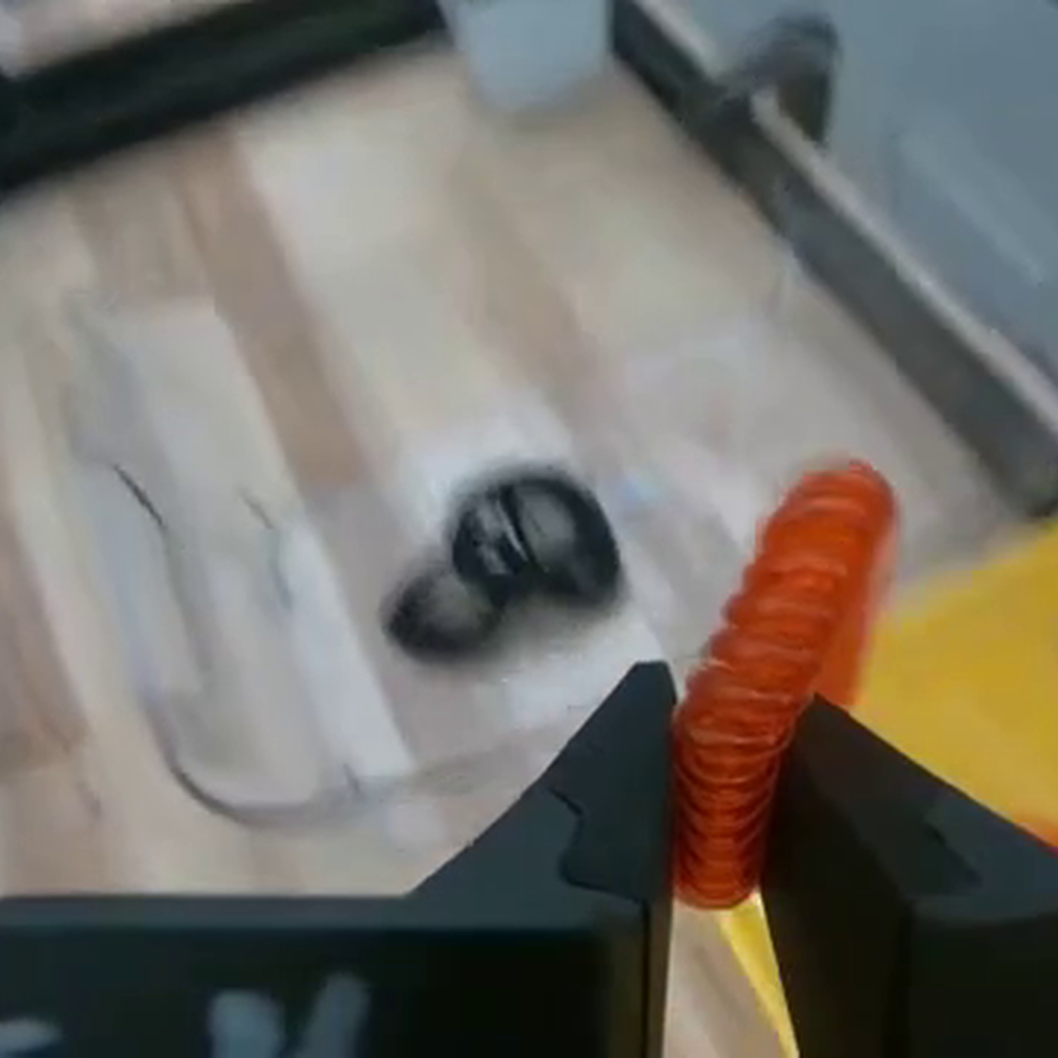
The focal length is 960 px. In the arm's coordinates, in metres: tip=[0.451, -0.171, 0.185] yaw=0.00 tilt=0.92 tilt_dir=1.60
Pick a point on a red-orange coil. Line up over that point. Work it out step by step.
Red-orange coil: at (724, 780)
Where the gripper would land: (683, 952)
Gap right in the picture ≈ -0.001 m
Gap up in the picture ≈ -0.015 m (measured in the arm's xy plane; from this camera angle, the point appears above the landing spot)
Picture right, in the arm's axes = (cos(yaw), sin(yaw)) = (cos(0.00), sin(0.00)) = (1.000, 0.000)
Picture up, in the arm's axes = (-sin(yaw), cos(yaw)) = (0.000, 1.000)
Move = gap right · picture right + gap up · picture up = -0.001 · (1.000, 0.000) + (-0.015) · (0.000, 1.000) = (-0.001, -0.015) m
Target = tip + move = (0.451, -0.171) + (-0.001, -0.015) = (0.450, -0.186) m
Distance to move = √((-0.001)² + (-0.015)²) = 0.015 m
Lined up already (within 0.02 m)? 0.015 < 0.02, so yes
